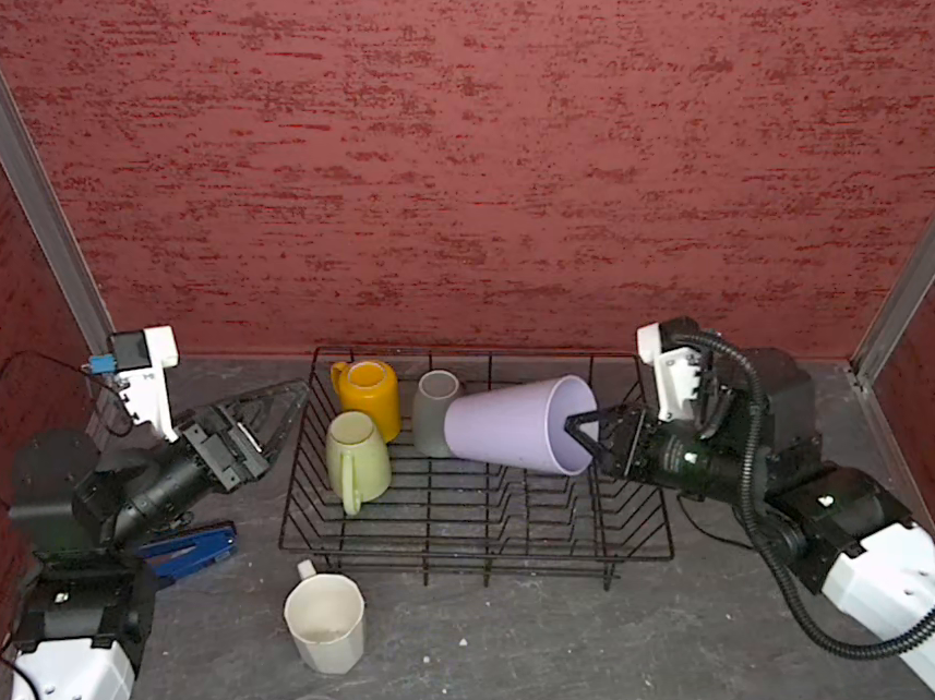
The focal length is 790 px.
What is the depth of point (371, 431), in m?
0.986
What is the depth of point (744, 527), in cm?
56.1
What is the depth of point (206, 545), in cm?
99.1
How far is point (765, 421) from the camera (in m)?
0.565
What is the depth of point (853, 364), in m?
1.281
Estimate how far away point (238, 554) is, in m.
1.013
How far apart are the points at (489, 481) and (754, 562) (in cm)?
35.9
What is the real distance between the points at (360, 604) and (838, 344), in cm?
88.7
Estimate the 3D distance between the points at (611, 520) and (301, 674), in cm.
43.0
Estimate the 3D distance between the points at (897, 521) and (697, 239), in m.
0.656
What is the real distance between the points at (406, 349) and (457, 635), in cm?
50.6
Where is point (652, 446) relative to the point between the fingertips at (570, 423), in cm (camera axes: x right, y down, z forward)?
5.7, 2.1, -8.8
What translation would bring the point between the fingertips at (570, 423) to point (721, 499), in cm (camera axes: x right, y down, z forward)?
10.4, 6.3, -11.9
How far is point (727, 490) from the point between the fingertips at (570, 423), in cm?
17.5
